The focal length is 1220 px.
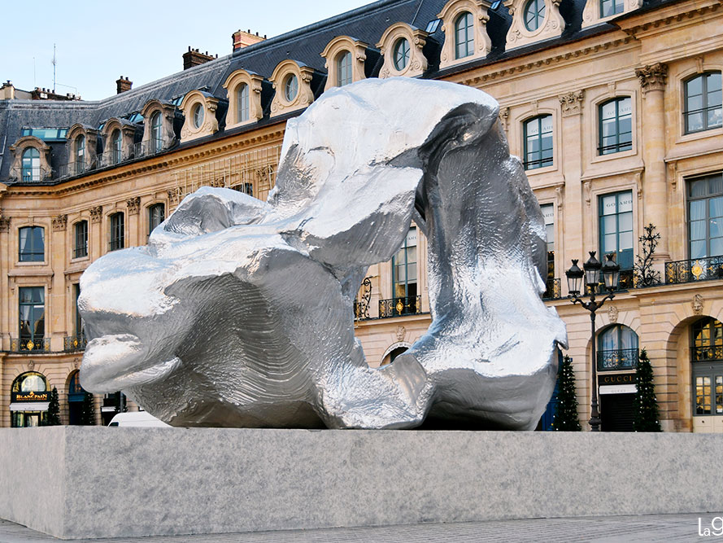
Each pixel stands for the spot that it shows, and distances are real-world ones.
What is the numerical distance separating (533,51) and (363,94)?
25978 mm

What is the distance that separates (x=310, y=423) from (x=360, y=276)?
1312 millimetres

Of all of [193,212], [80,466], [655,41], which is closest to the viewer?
[80,466]

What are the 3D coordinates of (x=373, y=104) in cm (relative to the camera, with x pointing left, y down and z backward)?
(-10, -138, -1003)

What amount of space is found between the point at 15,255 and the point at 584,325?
30412 millimetres

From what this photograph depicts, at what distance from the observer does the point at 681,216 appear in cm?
3152

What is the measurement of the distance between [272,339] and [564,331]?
261cm

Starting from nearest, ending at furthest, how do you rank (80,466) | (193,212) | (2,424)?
(80,466) → (193,212) → (2,424)

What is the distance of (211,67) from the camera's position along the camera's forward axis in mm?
51714

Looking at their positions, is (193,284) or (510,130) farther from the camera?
(510,130)

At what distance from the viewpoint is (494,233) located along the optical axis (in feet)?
35.1

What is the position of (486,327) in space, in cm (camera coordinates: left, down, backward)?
(-103, 46, -1002)

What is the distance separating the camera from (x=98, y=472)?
25.6 feet

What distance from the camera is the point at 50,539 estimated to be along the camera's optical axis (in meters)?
7.80

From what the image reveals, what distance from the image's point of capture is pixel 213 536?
8.09m

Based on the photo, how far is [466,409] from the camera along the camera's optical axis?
9.89 metres

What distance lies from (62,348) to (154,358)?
1800 inches

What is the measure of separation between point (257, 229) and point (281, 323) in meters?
0.73

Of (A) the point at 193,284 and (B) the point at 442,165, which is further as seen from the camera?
(B) the point at 442,165

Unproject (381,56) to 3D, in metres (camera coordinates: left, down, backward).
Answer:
(-0.67, -7.37, -41.73)

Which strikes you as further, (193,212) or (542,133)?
(542,133)

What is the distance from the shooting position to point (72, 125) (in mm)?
54360

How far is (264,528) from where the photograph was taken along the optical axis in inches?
331
